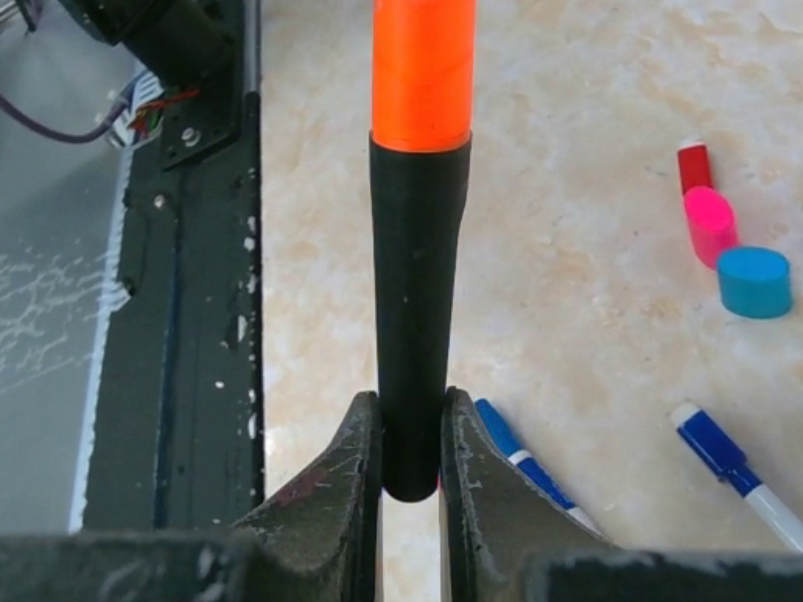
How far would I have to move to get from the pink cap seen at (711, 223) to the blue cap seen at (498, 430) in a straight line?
12.0 cm
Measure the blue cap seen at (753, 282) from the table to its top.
3.0 cm
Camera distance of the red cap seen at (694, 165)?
29.9 cm
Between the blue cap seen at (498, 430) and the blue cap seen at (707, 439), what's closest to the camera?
the blue cap seen at (707, 439)
